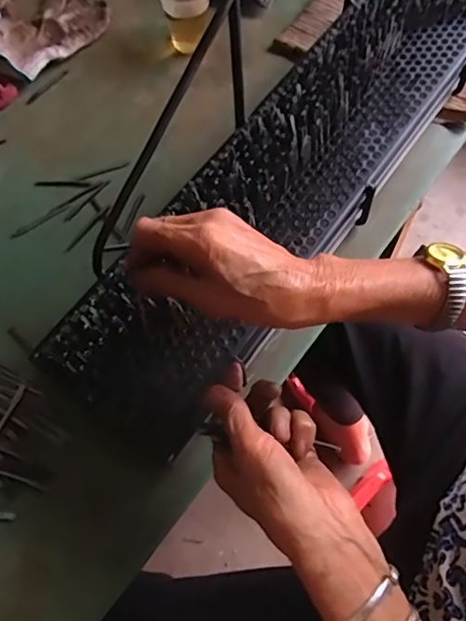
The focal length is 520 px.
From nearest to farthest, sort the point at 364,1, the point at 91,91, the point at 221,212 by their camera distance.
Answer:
1. the point at 221,212
2. the point at 364,1
3. the point at 91,91

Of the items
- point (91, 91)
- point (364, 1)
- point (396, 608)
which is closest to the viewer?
point (396, 608)

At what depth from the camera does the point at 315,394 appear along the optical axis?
85.3cm

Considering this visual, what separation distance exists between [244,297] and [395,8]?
1.428 feet

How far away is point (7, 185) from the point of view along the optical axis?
59.4 centimetres

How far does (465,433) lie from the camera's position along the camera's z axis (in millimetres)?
497

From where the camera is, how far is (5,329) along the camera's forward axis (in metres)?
0.517

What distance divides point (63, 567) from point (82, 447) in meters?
0.094

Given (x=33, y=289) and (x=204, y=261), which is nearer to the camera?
(x=204, y=261)

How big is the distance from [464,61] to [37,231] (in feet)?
1.623

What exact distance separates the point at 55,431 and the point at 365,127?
1.365ft

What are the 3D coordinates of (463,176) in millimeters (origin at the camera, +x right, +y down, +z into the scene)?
(574, -332, 1318)

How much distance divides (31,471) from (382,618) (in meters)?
0.307

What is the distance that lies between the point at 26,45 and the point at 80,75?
0.287 feet

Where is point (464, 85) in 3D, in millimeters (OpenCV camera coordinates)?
(271, -263, 621)

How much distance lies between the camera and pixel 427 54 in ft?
1.860

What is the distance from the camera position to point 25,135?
62.5 cm

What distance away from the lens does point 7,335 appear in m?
0.513

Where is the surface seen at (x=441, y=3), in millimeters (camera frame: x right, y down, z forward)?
(226, -334, 577)

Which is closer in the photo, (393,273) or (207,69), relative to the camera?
(393,273)

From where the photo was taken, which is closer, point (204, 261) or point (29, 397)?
point (204, 261)

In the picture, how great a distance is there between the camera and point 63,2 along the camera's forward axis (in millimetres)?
728

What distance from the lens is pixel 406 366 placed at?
1.787ft
